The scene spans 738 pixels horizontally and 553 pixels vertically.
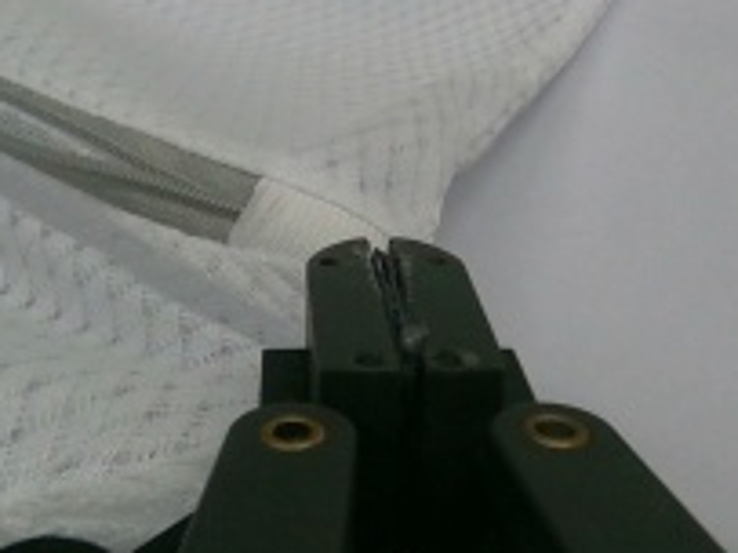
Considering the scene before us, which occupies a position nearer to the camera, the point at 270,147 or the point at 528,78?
the point at 270,147

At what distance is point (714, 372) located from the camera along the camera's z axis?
0.172 metres

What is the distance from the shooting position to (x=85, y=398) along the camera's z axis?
141 millimetres

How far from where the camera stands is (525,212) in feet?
0.656

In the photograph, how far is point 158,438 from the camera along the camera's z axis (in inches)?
5.30

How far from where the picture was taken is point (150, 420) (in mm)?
139

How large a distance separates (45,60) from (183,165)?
0.059 m

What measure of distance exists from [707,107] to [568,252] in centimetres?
7.8

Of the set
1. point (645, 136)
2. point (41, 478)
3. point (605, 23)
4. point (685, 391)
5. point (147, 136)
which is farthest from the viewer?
point (605, 23)

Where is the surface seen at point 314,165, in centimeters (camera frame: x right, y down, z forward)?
(-1.3, -2.7, 19.2)

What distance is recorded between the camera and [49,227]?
0.175 meters

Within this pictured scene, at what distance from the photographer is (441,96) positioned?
0.224m

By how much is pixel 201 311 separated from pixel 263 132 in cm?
6.3

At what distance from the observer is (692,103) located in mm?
234

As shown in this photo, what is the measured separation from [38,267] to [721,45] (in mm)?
215

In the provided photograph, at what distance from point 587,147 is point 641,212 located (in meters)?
0.026

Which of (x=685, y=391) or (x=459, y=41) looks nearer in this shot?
(x=685, y=391)

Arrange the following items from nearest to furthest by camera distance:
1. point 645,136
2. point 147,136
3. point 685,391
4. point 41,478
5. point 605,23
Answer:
1. point 41,478
2. point 685,391
3. point 147,136
4. point 645,136
5. point 605,23

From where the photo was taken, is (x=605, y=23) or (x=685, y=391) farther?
(x=605, y=23)

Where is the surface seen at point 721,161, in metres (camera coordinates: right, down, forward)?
(0.095, -0.031, 0.217)

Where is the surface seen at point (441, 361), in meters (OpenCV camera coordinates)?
(0.007, 0.009, 0.081)

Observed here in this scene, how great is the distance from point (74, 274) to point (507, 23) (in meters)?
0.160

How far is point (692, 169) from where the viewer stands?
0.706 ft
